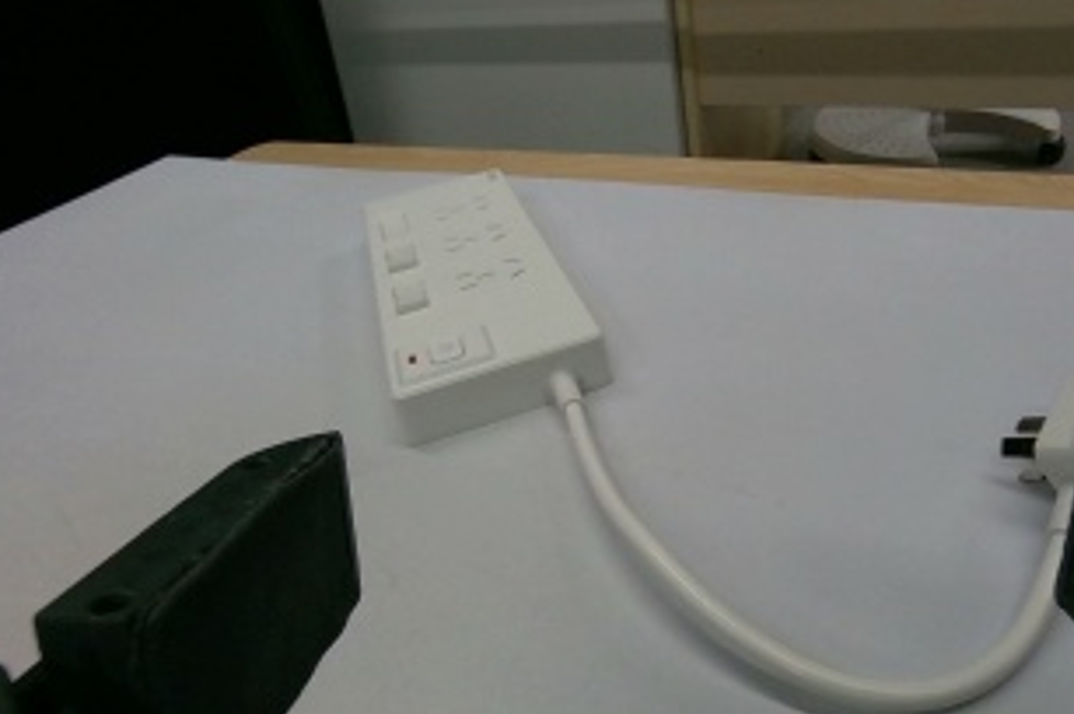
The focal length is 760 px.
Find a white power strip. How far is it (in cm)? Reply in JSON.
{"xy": [491, 327], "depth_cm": 31.7}
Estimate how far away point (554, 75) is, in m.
1.621
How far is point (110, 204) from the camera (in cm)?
59.8
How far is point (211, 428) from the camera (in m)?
0.330
